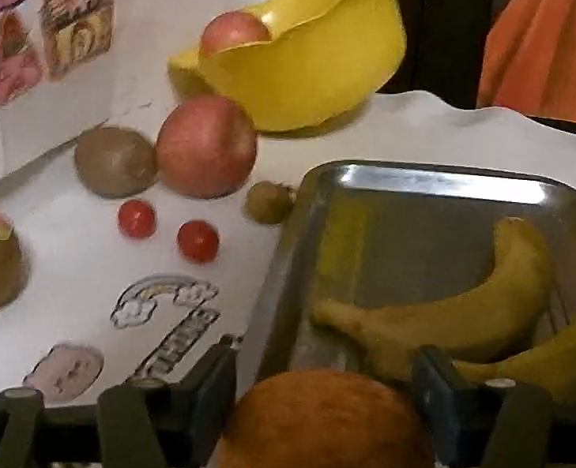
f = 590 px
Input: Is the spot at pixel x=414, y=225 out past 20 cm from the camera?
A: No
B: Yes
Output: B
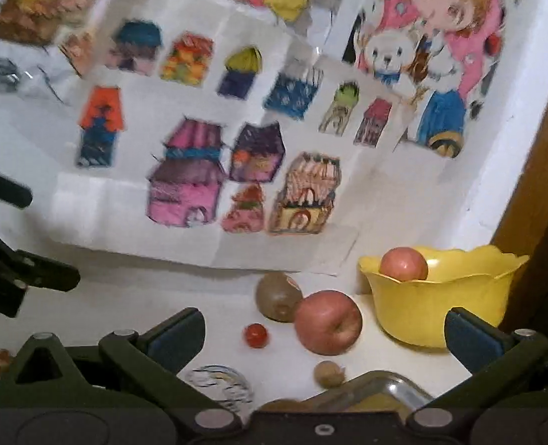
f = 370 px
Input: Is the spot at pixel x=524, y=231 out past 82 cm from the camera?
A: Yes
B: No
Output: B
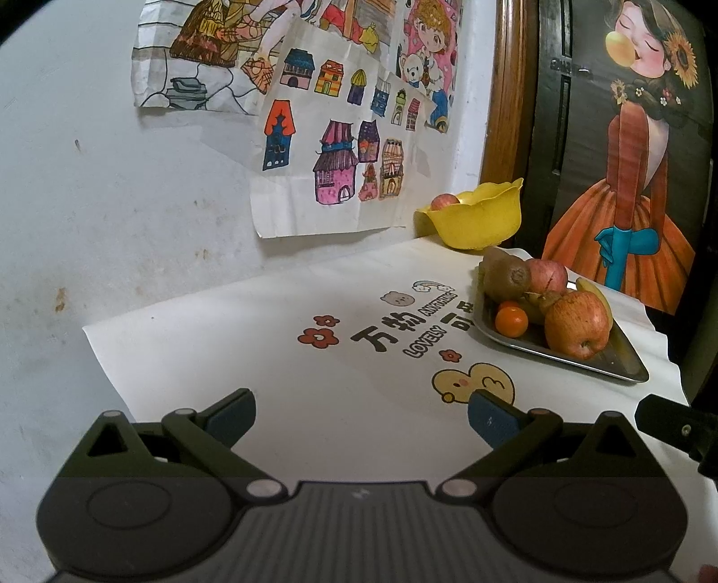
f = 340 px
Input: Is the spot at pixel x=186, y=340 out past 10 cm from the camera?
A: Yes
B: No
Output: A
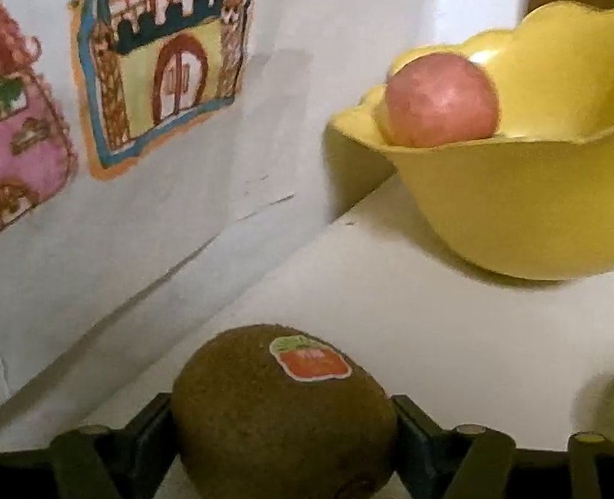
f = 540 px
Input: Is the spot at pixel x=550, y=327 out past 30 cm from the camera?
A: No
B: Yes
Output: A
